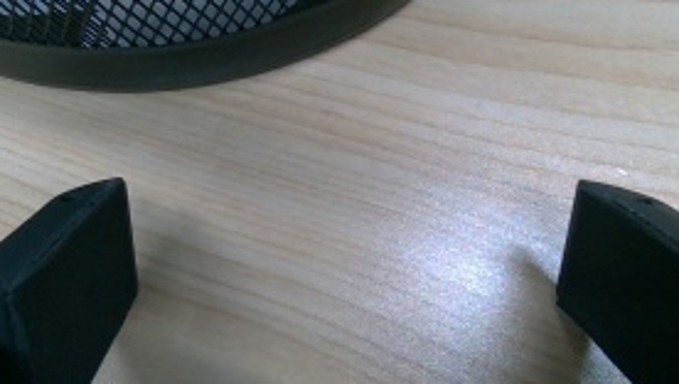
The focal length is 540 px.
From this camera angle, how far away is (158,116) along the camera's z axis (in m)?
0.130

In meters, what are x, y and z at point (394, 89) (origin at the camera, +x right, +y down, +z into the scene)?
(0.014, -0.026, 0.136)

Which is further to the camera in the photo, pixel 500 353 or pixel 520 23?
pixel 520 23

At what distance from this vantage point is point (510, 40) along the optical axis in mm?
144

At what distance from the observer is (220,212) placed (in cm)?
12.0

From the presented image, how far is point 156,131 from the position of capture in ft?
0.421

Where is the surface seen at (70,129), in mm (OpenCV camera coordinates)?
(-66, -16, 128)

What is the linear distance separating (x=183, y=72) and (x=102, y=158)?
28 mm

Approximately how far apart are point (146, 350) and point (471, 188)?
7.9 centimetres

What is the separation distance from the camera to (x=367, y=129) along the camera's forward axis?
0.430ft

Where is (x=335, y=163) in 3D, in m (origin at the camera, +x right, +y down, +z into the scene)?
(-0.001, -0.007, 0.127)

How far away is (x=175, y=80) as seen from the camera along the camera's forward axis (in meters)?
0.128

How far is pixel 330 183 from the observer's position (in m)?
0.124

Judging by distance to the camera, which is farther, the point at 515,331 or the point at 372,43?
the point at 372,43

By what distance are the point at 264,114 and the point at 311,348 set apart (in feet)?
0.188

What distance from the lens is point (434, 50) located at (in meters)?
0.142

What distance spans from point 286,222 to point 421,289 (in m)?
0.033

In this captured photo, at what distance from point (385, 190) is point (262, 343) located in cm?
4.4

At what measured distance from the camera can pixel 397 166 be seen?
0.127m

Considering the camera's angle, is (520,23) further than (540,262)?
Yes

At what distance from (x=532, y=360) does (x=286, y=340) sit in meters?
0.050
